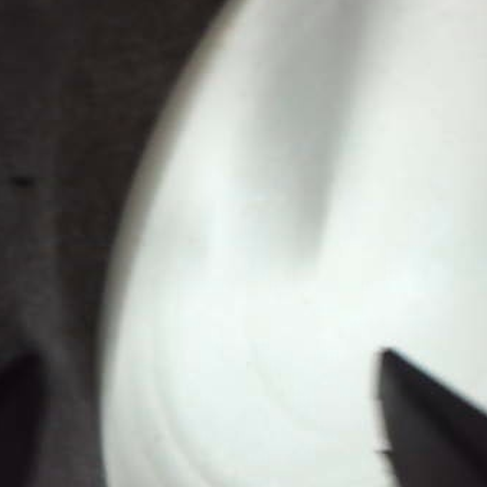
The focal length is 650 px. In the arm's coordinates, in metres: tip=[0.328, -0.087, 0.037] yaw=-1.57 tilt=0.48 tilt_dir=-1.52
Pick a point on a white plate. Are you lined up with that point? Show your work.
White plate: pixel (386, 154)
Spot straight below the gripper: (191, 344)
Offset right in the image ≈ 0.046 m
Offset up in the image ≈ 0.034 m
Image right, in the arm's axes = (cos(yaw), sin(yaw)) = (cos(-1.57), sin(-1.57)) = (0.001, -1.000)
Image up, in the arm's axes = (-sin(yaw), cos(yaw)) = (1.000, 0.001)
Move = offset right * image right + offset up * image up = 0.046 * (0.001, -1.000) + 0.034 * (1.000, 0.001) = (0.034, -0.046) m
New position = tip + move = (0.328, -0.087) + (0.034, -0.046) = (0.362, -0.133) m
Length of the move = sqrt(0.034^2 + (-0.046)^2) = 0.057 m
Lined up (within 0.02 m)? 0.057 >= 0.02, so no
